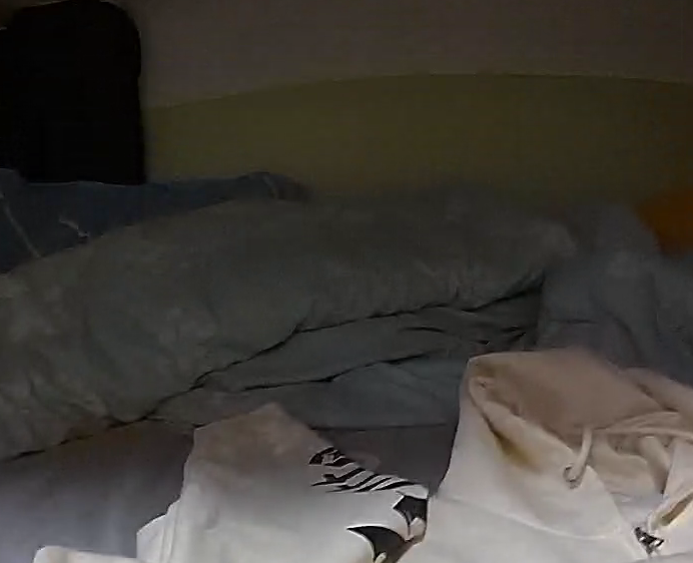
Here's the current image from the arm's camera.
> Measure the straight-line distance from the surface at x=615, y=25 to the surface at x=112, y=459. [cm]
133.4 centimeters
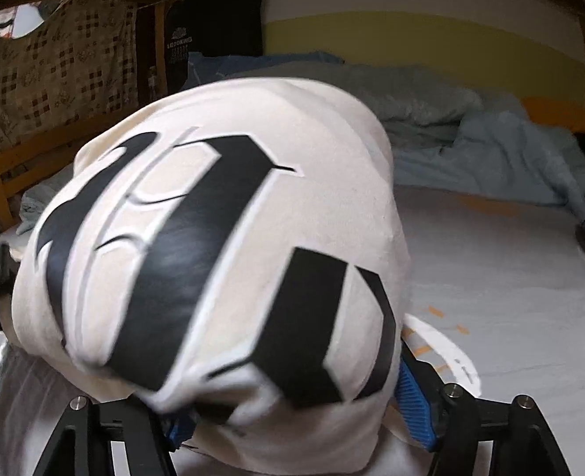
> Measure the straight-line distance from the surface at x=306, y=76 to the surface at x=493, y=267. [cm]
65.8 centimeters
